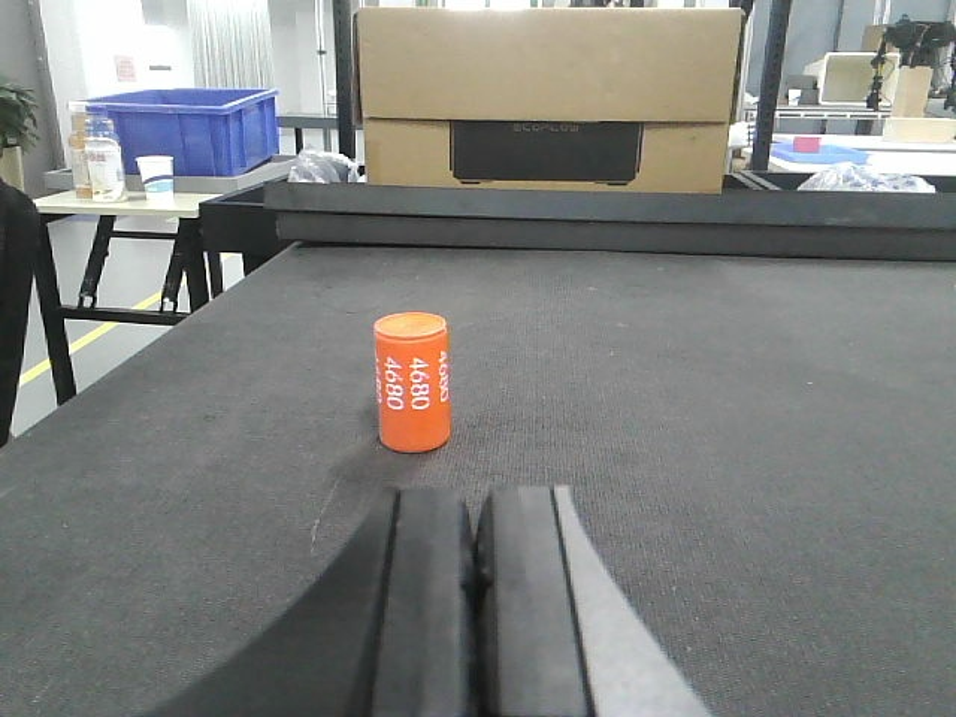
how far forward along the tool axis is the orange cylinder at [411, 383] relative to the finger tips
Around 305 mm forward.
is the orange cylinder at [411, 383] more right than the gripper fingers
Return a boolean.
False
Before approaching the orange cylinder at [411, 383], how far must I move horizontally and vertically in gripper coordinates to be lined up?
It's 27 mm left and 126 mm down in the gripper's frame.
